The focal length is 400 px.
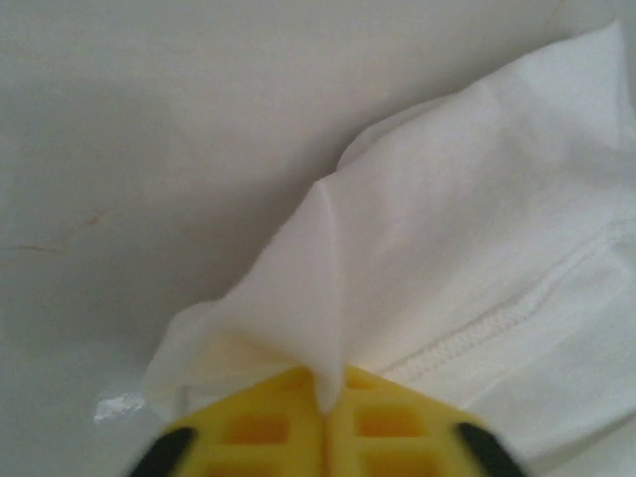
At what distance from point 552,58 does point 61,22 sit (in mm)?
159

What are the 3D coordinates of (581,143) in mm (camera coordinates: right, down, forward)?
(110, -40, 163)

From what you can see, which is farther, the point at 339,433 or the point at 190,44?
the point at 190,44

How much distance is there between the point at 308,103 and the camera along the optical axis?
0.358 ft

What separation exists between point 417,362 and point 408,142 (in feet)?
0.249

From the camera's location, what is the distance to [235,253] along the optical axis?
0.109 m

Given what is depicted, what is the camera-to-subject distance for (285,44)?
0.103 m

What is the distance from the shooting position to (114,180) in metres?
0.092

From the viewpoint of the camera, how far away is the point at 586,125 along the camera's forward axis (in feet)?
0.533

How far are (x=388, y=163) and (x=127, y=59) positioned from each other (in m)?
0.075

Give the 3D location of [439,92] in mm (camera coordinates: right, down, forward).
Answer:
(40, -48, 129)

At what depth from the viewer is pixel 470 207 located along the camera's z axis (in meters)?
0.141

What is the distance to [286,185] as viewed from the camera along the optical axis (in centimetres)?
11.2

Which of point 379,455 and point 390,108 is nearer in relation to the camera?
point 379,455

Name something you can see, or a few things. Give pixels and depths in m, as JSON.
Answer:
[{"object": "stitched hem", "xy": [500, 319], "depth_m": 0.155}]

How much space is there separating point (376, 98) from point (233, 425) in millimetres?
96

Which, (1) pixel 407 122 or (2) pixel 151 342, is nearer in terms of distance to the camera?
(2) pixel 151 342

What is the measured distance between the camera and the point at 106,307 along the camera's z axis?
97 mm
